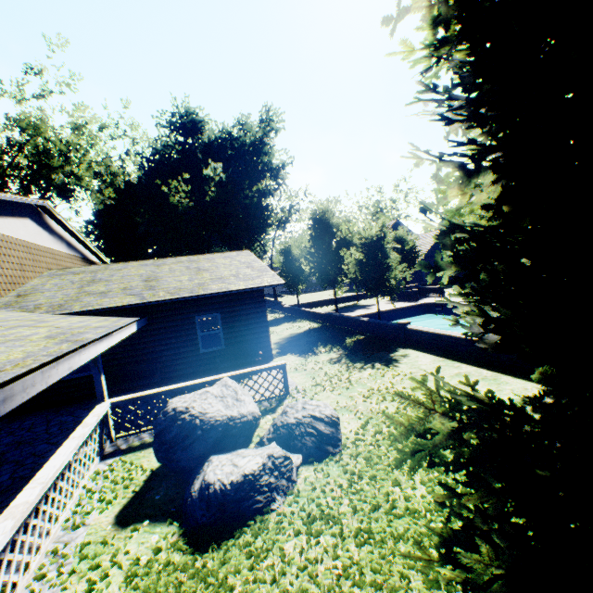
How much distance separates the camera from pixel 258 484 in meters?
4.81

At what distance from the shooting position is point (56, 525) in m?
4.89

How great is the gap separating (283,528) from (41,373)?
3987mm

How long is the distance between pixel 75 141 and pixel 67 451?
29.3 m

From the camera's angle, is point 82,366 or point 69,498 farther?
point 82,366

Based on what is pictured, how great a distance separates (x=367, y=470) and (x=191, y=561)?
119 inches

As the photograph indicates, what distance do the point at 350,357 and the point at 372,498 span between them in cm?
805

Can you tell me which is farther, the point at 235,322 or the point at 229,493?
the point at 235,322

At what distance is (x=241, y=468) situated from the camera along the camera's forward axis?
194 inches

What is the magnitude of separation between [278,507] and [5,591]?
144 inches

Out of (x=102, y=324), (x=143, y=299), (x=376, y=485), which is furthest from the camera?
(x=143, y=299)

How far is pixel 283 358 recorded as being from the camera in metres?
13.8

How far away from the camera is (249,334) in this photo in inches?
527

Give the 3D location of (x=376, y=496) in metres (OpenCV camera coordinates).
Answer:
(1.26, 3.15, 4.67)

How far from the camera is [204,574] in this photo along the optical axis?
3756 mm

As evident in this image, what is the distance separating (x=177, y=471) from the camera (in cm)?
581

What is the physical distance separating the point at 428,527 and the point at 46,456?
29.4 feet

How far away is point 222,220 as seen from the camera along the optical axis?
41.3 metres

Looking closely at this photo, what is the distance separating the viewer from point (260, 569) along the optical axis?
3.79m

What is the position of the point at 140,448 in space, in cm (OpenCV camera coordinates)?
(-381, 372, 723)

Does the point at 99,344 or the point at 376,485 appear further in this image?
the point at 99,344

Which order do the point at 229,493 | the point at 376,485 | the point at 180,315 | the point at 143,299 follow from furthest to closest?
the point at 180,315
the point at 143,299
the point at 376,485
the point at 229,493

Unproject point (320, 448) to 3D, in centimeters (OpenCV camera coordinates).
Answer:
(48, 307, 598)
